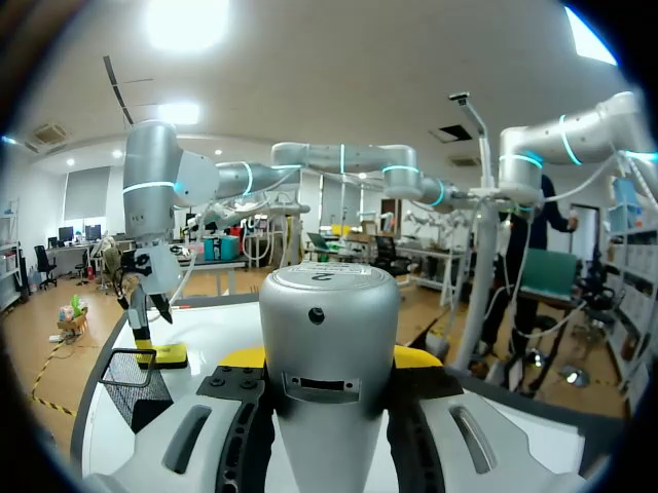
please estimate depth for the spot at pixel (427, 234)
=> About 3.6 m
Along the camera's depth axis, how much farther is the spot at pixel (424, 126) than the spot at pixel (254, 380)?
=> About 2.6 m
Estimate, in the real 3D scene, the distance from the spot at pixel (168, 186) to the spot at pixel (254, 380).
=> About 0.3 m
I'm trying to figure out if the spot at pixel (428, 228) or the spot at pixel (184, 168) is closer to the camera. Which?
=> The spot at pixel (184, 168)
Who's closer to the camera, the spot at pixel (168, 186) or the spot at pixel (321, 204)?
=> The spot at pixel (168, 186)
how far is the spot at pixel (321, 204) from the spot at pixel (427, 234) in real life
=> About 2.6 m
